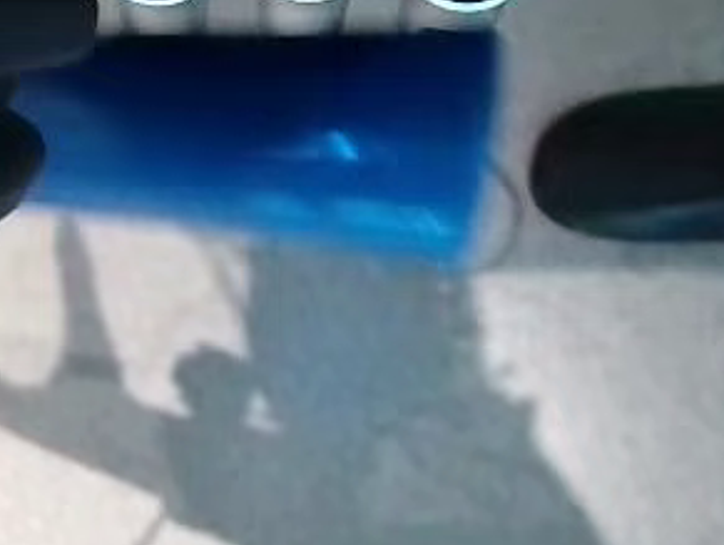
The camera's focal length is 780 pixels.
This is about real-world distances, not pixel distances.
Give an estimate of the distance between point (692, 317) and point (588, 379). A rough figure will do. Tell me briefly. Around 61 millimeters, point to point.
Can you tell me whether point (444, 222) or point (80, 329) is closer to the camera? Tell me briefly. point (444, 222)
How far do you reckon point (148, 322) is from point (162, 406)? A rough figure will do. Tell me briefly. Looks like 51 millimeters.
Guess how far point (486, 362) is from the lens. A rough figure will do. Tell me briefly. Maybe 456 millimeters.
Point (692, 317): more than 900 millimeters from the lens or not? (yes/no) No.
